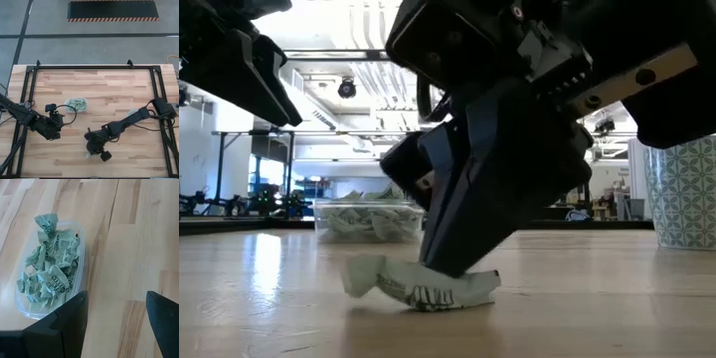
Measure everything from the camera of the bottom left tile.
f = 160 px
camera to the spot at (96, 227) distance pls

28.9 cm.

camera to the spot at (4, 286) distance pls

30.8 cm.

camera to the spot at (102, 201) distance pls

30.8 cm.

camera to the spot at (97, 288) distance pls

24.4 cm.

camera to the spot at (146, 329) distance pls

19.9 cm.

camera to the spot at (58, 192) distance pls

36.1 cm.

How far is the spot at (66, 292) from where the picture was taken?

22.0 cm.

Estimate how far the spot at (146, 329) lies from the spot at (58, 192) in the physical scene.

32.5 cm.

